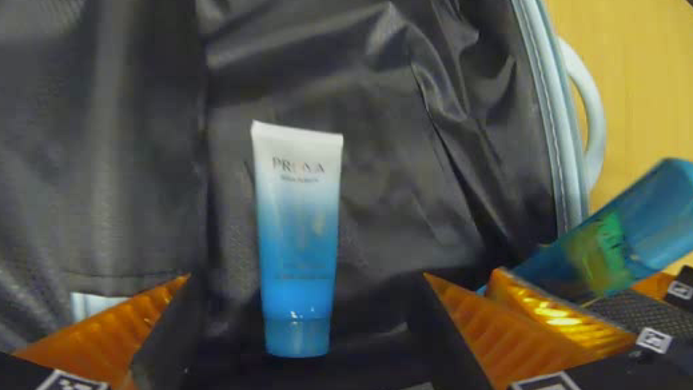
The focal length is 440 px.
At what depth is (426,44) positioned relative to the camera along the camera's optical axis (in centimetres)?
24.9

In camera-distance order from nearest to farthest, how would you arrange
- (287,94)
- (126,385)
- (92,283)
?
(126,385)
(92,283)
(287,94)

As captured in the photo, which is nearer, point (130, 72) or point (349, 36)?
point (130, 72)

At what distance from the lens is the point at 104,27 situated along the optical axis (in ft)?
0.406

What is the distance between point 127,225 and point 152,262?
0.058ft

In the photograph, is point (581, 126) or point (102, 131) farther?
point (581, 126)

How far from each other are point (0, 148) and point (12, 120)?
1.4 centimetres

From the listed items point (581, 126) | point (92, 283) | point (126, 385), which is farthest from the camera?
point (581, 126)

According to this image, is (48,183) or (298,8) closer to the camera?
(48,183)

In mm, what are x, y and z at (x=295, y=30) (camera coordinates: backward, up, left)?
(-217, 102, 27)

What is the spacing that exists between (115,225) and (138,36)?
77 millimetres

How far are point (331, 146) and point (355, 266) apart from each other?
0.074 m

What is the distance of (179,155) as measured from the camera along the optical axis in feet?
0.504

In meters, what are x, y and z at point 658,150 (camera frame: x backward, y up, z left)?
(-0.383, 0.035, -0.349)

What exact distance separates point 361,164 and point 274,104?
2.34 inches

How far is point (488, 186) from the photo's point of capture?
0.807 ft

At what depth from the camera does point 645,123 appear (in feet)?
1.235

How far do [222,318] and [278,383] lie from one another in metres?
0.048

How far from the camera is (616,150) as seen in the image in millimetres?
346

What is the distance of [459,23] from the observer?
25.8cm

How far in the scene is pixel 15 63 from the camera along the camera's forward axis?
5.07 inches

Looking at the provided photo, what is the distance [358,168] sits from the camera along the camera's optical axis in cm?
23.1

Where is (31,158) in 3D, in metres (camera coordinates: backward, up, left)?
(-0.131, 0.010, 0.119)
